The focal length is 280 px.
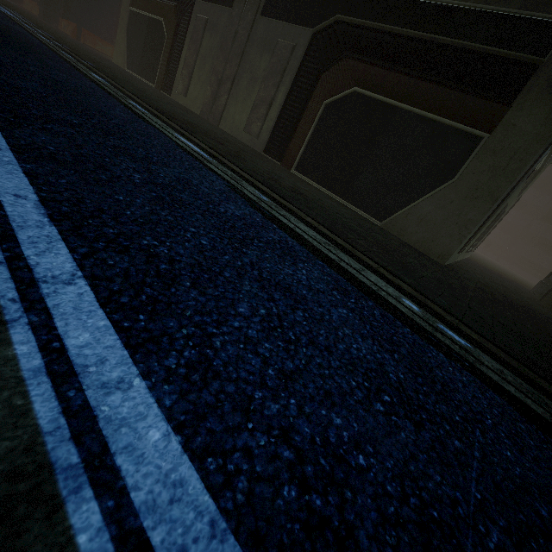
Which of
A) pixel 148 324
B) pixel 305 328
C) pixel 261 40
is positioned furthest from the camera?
pixel 261 40

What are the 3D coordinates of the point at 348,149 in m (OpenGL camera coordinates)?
(2.43, 4.26, -9.30)

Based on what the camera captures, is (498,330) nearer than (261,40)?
Yes

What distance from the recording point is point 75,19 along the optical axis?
2175 centimetres

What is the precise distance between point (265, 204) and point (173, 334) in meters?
3.36

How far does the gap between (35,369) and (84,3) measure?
32.2 meters

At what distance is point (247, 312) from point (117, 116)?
5.15 metres

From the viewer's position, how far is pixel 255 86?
1143cm

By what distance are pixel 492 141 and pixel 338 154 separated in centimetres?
426

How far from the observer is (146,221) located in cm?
212

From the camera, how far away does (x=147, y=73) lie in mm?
16312

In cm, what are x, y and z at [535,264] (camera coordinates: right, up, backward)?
(3340, 150, -3556)

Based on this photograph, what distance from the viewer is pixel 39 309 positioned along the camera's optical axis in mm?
1100

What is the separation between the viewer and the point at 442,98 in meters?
7.55

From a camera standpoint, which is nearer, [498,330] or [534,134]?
[498,330]

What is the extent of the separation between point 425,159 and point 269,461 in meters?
9.11

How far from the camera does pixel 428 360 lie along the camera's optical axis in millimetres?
2314

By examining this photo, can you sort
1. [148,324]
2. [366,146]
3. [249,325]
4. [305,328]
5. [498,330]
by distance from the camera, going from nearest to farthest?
[148,324] < [249,325] < [305,328] < [498,330] < [366,146]

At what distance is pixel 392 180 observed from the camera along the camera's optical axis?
8.51 m

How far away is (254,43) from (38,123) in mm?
11733

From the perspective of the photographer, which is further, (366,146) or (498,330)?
(366,146)

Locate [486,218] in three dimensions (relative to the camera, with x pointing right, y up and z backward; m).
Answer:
(5.99, 1.64, -7.88)

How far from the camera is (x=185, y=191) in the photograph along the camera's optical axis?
315 cm
